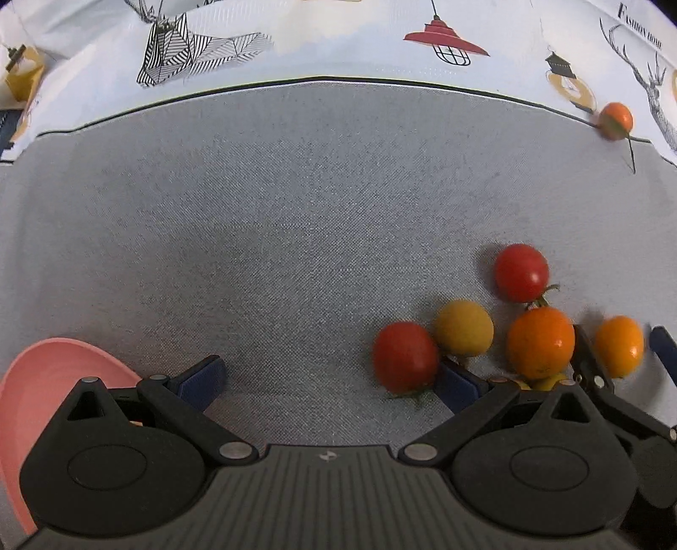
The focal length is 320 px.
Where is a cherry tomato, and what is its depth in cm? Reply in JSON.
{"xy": [405, 352], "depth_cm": 12.8}
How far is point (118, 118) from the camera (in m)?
0.185
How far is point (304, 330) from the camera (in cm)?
14.9
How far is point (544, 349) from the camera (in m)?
0.119
